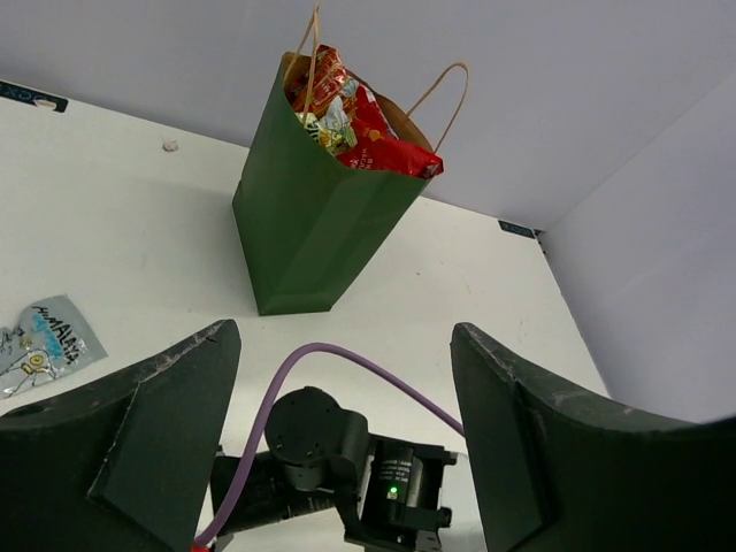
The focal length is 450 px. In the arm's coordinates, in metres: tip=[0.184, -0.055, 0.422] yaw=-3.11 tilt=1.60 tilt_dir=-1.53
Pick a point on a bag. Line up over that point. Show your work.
Bag: pixel (315, 217)
Going straight down, the gripper lands at: (159, 548)
Gap right in the picture ≈ 0.053 m
Gap up in the picture ≈ 0.288 m
Picture right, in the arm's axes = (cos(yaw), sin(yaw)) = (cos(-3.11), sin(-3.11)) = (-1.000, -0.032)
Picture up, in the arm's axes = (-sin(yaw), cos(yaw)) = (0.032, -1.000)
Move = gap right · picture right + gap up · picture up = 0.053 · (-1.000, -0.032) + 0.288 · (0.032, -1.000) = (-0.044, -0.290) m
Target = tip + move = (0.184, -0.055) + (-0.044, -0.290) = (0.140, -0.345) m
Distance to move = √((-0.044)² + (-0.290)²) = 0.293 m
Lined up before moving (within 0.02 m)? 0.293 ≥ 0.02, so no
